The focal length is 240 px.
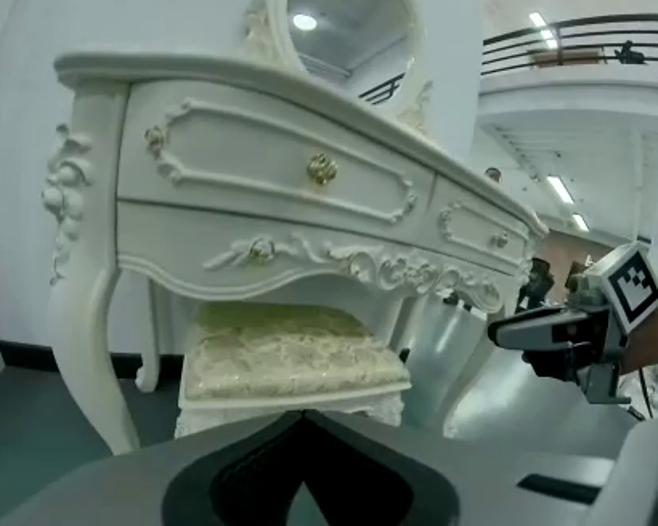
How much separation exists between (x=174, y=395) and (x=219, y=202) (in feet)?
2.336

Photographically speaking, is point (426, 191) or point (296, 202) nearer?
point (296, 202)

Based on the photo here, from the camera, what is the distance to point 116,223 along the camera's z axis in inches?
7.13

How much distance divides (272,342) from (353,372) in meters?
0.129

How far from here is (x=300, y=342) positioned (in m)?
0.357

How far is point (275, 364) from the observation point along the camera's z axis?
0.293 meters

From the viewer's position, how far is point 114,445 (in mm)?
216

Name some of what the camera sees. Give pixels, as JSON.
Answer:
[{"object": "oval mirror", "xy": [342, 18]}]

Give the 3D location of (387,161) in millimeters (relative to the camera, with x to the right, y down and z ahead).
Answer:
(73, -127, 295)

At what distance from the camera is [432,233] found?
0.373 meters

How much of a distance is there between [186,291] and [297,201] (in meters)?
0.146

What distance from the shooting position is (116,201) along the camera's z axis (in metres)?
0.175

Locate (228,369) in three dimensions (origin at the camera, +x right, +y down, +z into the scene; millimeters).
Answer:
(-119, 127, 255)

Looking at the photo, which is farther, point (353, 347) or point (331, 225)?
point (353, 347)

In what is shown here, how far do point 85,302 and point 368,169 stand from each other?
0.346 metres

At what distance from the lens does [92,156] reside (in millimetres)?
155

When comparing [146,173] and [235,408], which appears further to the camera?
[235,408]

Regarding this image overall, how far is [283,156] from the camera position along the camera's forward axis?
22.7 centimetres
